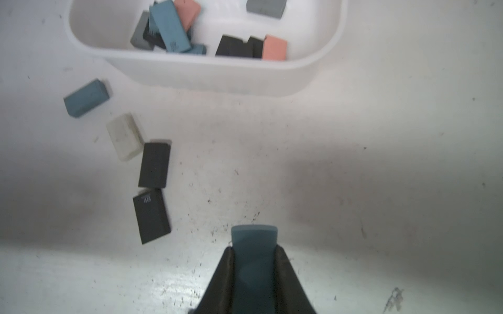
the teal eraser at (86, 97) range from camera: 20.5 cm
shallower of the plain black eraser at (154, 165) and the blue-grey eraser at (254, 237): the blue-grey eraser
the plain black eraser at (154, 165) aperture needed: 2.7 cm
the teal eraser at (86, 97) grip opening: 2.7 cm
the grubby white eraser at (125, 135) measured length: 4.8 cm
